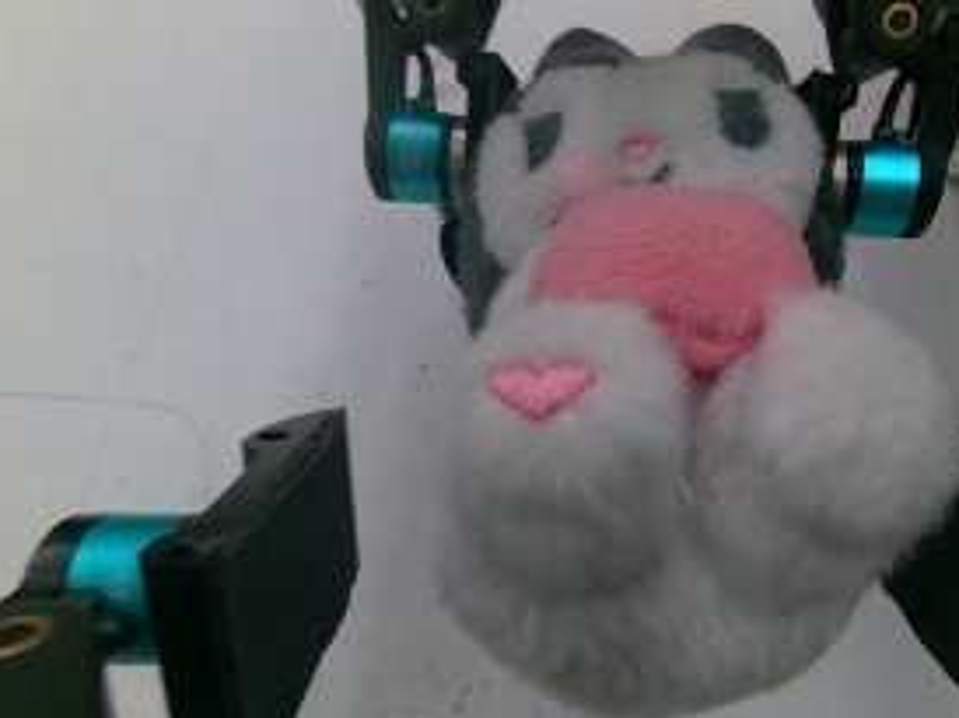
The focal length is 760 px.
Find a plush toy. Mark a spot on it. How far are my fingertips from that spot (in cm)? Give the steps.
Where the fingertips would meet: pixel (607, 471), depth ~ 11.4 cm
Plush toy: pixel (708, 443), depth ~ 6.6 cm
Ahead = object depth - fingertip depth = 6.6 - 11.4 = -4.8 cm
Right of the fingertips ~ 0.5 cm
Down from the fingertips ~ -0.6 cm
Total distance = sqrt(ahead**2 + right**2 + down**2) = sqrt((-4.8)**2 + 0.5**2 + (-0.6)**2) = 4.9 cm
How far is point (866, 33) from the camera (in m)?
0.114
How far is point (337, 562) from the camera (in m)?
0.096
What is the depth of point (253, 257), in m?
0.287
